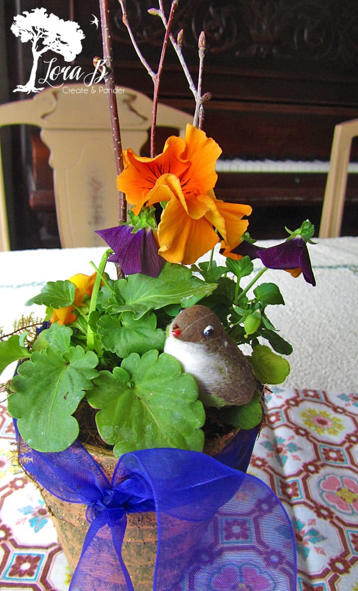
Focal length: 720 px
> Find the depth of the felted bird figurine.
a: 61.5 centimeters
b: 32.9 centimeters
b
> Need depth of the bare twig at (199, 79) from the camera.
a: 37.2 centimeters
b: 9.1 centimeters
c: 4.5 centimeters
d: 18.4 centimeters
a
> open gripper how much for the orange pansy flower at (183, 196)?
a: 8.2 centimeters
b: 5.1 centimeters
b
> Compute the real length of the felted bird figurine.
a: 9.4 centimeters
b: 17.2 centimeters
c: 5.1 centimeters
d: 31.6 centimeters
c
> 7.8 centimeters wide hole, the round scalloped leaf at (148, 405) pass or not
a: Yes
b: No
a
